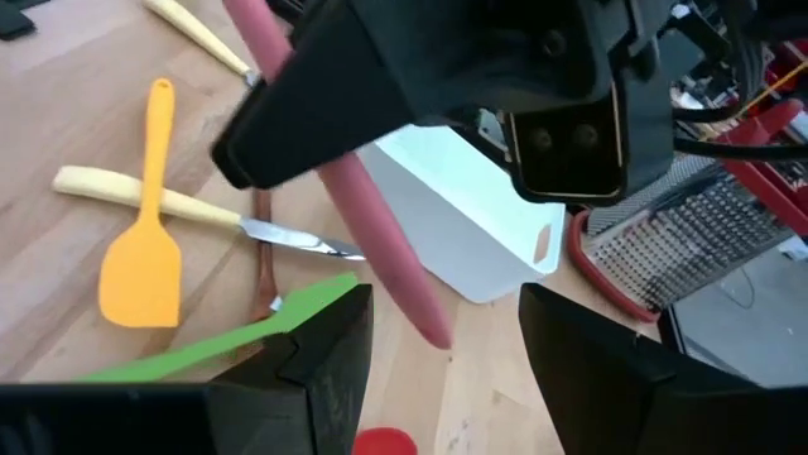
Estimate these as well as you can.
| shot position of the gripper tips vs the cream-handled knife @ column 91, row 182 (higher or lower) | lower |
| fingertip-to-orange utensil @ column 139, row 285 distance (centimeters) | 19.9 |
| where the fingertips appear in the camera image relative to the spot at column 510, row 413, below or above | above |
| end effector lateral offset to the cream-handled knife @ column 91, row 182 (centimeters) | left by 20.8 |
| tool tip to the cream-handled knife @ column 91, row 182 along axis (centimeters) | 15.3 |
